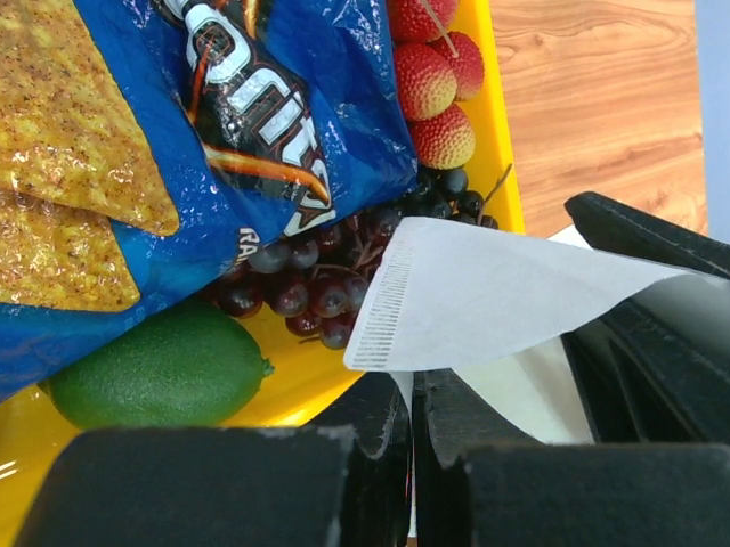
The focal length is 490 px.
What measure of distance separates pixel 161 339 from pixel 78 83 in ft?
0.336

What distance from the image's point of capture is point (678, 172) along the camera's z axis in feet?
1.658

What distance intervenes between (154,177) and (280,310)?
0.099 metres

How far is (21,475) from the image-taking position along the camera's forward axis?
0.227 m

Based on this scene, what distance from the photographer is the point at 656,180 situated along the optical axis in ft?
1.587

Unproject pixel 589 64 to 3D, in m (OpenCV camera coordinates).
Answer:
(0.197, -0.185, 0.416)

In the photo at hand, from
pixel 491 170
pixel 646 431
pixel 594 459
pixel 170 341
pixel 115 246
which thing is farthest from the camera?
pixel 491 170

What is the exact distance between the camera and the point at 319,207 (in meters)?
0.203

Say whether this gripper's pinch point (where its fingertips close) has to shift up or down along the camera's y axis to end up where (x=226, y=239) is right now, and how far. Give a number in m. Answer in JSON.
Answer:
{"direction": "up", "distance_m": 0.030}

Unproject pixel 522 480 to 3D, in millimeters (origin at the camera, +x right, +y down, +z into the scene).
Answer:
(10, 13, 30)

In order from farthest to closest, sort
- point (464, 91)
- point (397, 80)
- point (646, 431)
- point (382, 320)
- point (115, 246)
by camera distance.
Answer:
point (464, 91) → point (397, 80) → point (115, 246) → point (382, 320) → point (646, 431)

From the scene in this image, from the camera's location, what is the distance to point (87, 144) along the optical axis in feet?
0.459

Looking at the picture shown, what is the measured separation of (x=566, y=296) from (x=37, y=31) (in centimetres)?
14.9

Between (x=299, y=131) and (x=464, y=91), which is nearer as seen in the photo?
(x=299, y=131)

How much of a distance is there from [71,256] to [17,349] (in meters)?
0.036

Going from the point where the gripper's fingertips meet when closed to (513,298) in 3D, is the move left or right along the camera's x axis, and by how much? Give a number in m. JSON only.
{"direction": "right", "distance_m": 0.022}

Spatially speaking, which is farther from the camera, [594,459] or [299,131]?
[299,131]

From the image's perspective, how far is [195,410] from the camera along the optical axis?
213mm

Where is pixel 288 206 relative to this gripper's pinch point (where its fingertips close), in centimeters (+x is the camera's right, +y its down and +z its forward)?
(-4.1, -4.3, 3.3)

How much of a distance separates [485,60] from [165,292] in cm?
21.3

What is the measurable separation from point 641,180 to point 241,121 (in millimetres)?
437

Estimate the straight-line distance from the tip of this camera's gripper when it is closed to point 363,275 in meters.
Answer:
0.135

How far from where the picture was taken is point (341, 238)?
27.1cm

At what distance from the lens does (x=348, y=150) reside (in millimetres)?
221

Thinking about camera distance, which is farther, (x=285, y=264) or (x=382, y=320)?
(x=285, y=264)

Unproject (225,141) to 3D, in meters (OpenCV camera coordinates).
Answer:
(-0.049, -0.047, 0.182)

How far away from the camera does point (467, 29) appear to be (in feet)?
0.911
